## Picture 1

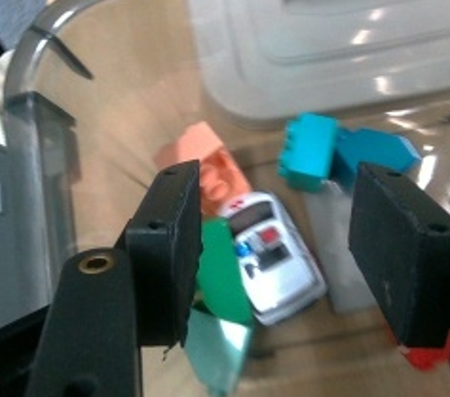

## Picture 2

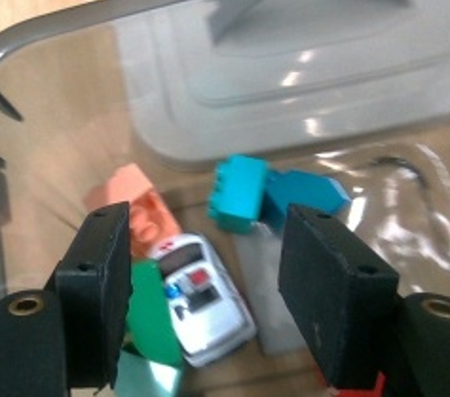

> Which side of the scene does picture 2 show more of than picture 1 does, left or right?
right
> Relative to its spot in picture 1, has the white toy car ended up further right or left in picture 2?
left
